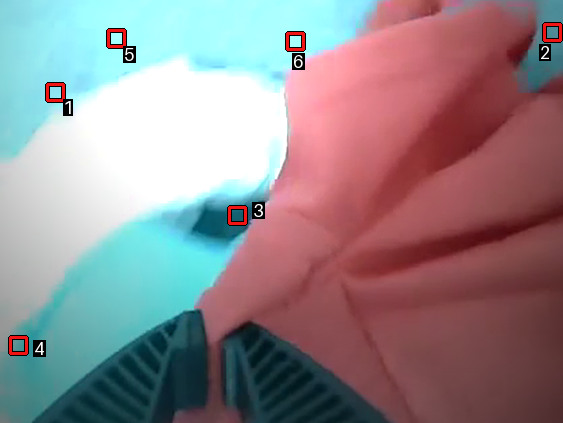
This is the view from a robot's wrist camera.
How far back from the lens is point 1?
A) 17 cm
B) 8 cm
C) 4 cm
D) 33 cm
D) 33 cm
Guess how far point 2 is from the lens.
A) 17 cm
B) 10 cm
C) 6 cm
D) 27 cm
D) 27 cm
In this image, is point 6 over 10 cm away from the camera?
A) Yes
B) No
A) Yes
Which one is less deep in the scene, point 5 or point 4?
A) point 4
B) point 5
A) point 4
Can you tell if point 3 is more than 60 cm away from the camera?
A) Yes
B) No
B) No
